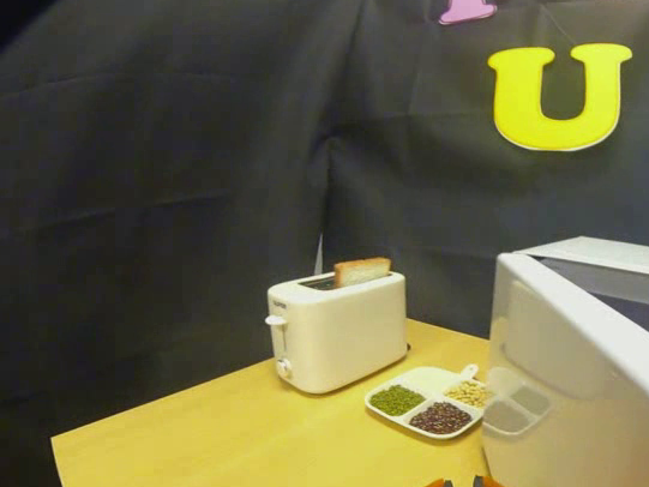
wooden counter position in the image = (221, 482)
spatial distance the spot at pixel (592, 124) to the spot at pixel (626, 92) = 11 centimeters
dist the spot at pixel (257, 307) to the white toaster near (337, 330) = 49 centimeters
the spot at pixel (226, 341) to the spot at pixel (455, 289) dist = 57 centimeters
